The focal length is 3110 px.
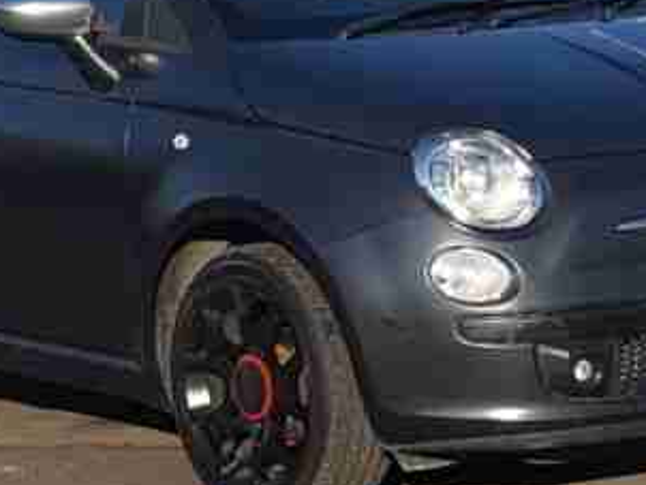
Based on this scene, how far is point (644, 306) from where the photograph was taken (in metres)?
6.94

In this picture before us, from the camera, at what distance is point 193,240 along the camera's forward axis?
7.50 m

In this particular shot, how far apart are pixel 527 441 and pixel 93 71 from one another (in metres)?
1.58

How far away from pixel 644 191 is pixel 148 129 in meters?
1.30

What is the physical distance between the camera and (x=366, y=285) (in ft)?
22.8

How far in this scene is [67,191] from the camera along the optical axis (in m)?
7.79

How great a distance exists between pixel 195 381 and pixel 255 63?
0.78 metres

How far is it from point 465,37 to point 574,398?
104 centimetres

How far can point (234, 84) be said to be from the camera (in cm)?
743

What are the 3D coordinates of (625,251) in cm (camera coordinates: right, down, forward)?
(67, 2, 693)

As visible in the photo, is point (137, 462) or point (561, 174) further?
point (137, 462)

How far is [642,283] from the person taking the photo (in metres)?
6.94

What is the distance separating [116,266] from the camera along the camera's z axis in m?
7.67

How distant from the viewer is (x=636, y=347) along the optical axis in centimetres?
695

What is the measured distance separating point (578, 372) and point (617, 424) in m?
0.16

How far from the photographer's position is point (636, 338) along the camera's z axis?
6.95 metres

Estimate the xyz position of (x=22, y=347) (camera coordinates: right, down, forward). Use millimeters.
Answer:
(-782, 273, 8086)

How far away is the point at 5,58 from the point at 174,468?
1153 millimetres

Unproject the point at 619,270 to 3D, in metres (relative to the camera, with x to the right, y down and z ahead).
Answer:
(0.66, 0.06, 6.93)
